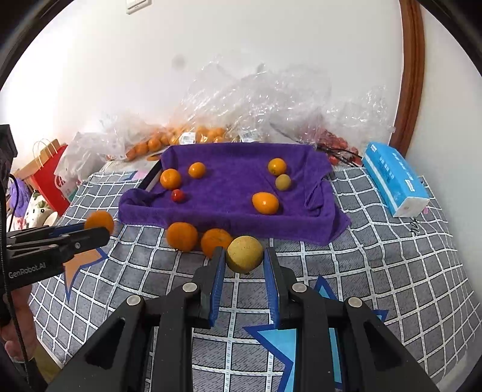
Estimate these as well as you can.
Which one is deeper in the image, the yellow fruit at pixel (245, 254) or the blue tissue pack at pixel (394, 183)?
The blue tissue pack lies farther out.
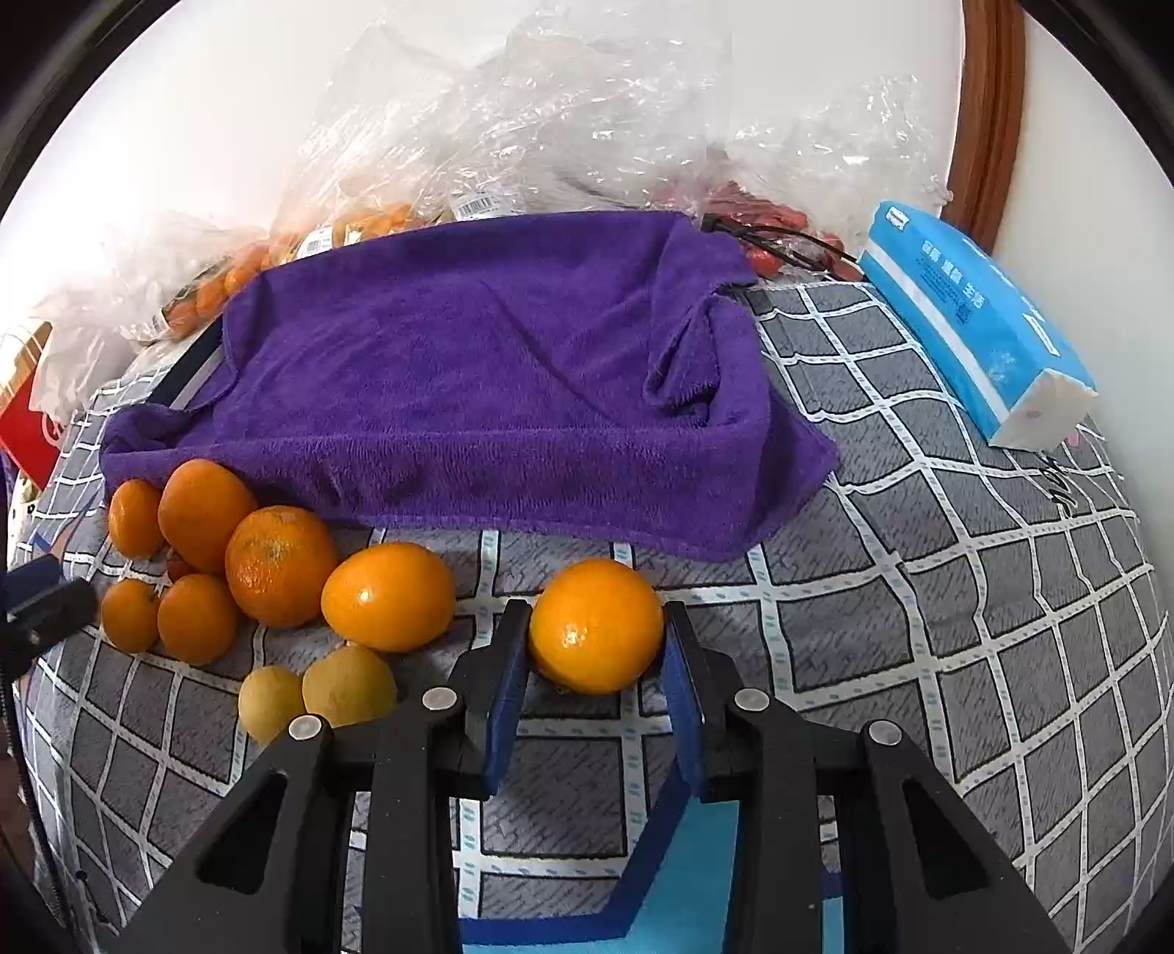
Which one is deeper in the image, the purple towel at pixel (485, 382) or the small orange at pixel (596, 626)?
The purple towel lies farther out.
